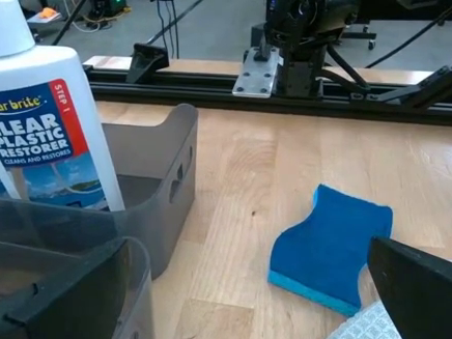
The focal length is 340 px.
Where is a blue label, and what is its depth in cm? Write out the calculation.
Location: (28, 117)
Edge pixels: (3, 162), (83, 135)
Apparent size = sqrt((83 - 3)^2 + (162 - 135)^2) = 84 px
True size ≈ 4.9 cm
Depth = focal length * true size / apparent size = 340 * 4.9 / 84 = 19.8 cm
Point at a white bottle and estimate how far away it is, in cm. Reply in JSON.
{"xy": [19, 83], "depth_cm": 16.9}
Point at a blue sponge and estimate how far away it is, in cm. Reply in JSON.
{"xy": [320, 248], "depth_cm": 24.6}
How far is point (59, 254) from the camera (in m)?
0.197
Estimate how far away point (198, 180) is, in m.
0.338
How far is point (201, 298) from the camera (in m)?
0.237
